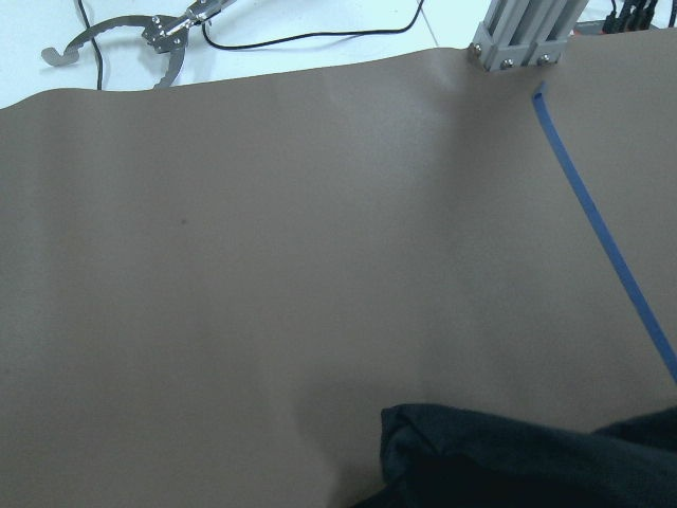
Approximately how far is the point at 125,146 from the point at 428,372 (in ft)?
0.832

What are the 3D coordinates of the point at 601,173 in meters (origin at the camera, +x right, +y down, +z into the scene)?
(0.195, -0.062, 0.364)

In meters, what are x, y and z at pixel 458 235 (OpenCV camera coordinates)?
(0.081, -0.014, 0.333)

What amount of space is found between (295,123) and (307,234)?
9.2 centimetres

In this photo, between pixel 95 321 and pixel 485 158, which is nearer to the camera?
pixel 95 321

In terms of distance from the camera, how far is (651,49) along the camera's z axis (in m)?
0.425

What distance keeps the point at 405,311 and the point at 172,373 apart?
143 mm

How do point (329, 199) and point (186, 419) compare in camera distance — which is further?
point (329, 199)

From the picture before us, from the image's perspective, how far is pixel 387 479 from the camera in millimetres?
261

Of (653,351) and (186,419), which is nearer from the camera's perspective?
(186,419)

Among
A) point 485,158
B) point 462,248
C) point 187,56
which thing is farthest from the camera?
point 187,56

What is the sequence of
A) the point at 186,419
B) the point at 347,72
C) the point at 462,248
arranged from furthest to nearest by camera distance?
1. the point at 347,72
2. the point at 462,248
3. the point at 186,419

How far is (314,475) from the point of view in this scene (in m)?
0.264

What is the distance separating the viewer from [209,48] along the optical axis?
1.738 ft

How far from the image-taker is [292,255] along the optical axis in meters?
0.318

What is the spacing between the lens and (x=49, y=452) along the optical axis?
0.258 m

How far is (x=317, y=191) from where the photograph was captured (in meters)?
0.340

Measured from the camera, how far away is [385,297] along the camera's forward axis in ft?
1.018

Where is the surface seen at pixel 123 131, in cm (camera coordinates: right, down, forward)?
(-15.2, -8.8, 34.7)

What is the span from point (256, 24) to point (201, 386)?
0.431 m

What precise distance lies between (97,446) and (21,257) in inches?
5.02

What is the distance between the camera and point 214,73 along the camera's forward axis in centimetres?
51.7

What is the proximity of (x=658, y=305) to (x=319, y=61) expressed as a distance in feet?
1.311
